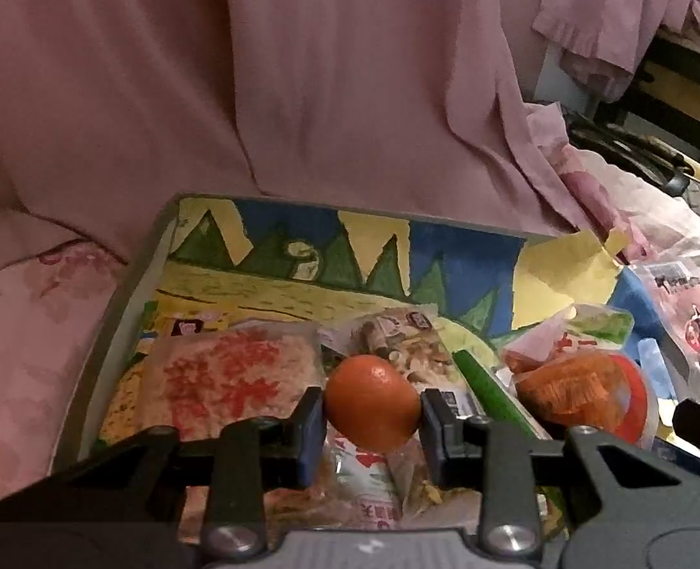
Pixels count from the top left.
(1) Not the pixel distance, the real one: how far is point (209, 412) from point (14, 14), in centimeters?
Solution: 29.0
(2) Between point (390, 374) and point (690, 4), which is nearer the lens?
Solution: point (390, 374)
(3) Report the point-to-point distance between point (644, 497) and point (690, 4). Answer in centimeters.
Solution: 87.6
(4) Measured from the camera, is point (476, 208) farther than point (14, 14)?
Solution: Yes
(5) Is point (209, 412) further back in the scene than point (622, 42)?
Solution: No
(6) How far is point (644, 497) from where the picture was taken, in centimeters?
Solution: 6.1
